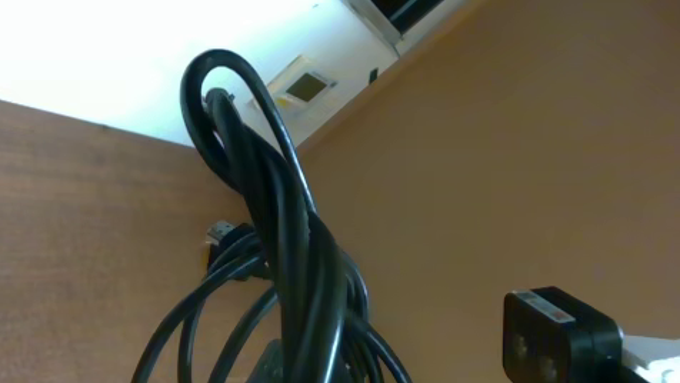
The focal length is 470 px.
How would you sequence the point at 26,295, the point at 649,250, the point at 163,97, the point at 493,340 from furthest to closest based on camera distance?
1. the point at 493,340
2. the point at 649,250
3. the point at 163,97
4. the point at 26,295

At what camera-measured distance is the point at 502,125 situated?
0.868 meters

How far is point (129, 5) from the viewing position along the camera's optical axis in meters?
0.536

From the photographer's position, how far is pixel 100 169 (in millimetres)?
620

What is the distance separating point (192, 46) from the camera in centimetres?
64.2

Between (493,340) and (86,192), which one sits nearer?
(86,192)

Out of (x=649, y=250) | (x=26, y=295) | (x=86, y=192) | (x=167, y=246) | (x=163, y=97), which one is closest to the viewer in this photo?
(x=26, y=295)

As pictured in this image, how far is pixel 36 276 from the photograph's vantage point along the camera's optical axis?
17.81 inches

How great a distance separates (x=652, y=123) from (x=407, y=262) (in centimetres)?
46.2

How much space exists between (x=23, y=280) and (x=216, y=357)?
0.249 metres

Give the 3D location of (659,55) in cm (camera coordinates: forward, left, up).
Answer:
(76.5, -50.3, 21.5)

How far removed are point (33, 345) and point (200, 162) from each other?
1.557 feet

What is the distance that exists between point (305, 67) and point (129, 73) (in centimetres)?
29.8

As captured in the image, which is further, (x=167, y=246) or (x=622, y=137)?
(x=622, y=137)

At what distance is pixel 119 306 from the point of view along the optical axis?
0.512m

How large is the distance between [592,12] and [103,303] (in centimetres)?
87.4

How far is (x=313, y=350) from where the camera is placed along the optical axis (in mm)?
75

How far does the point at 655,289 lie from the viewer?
0.734m

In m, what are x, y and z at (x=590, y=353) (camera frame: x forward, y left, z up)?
(0.177, -0.093, -0.061)

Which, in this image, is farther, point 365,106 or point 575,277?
point 365,106

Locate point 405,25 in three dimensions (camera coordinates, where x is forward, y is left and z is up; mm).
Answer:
(974, -132, 343)

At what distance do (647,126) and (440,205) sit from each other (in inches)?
13.79

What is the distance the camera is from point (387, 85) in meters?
0.977
